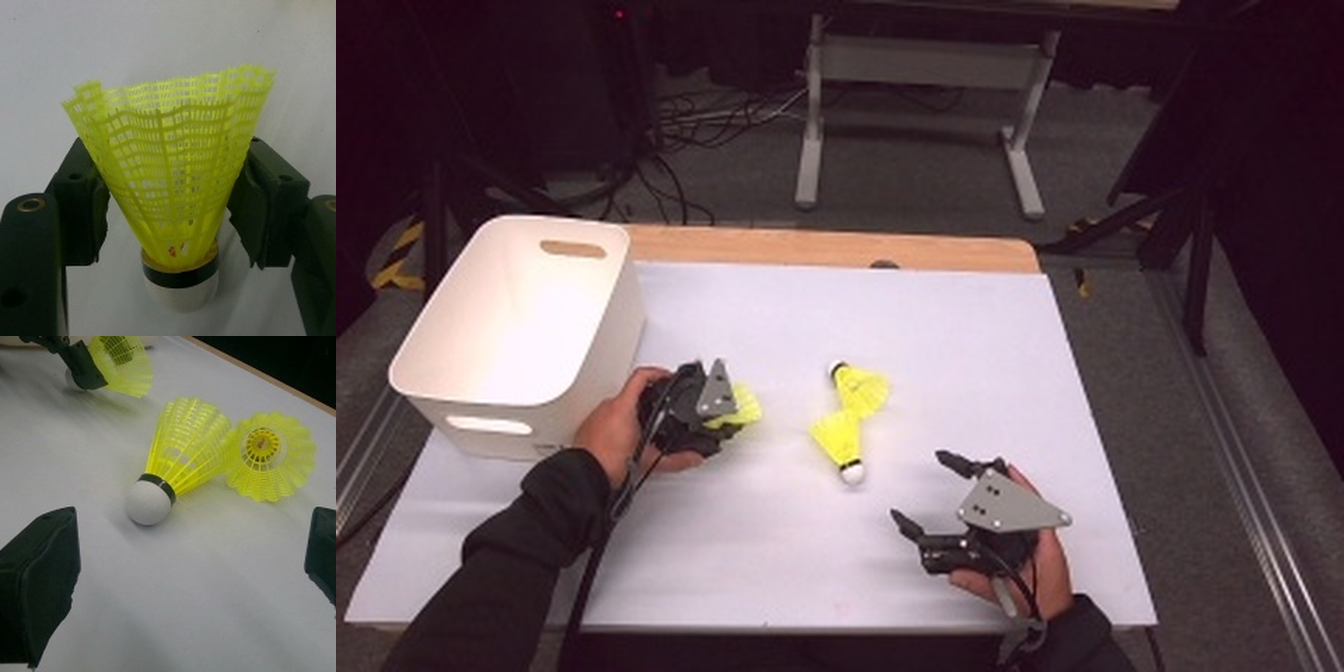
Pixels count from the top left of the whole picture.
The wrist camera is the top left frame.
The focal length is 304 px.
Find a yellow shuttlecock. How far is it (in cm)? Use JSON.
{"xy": [171, 174], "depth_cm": 7.8}
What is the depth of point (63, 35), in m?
0.17
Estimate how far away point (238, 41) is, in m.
0.14
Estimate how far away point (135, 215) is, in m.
0.09
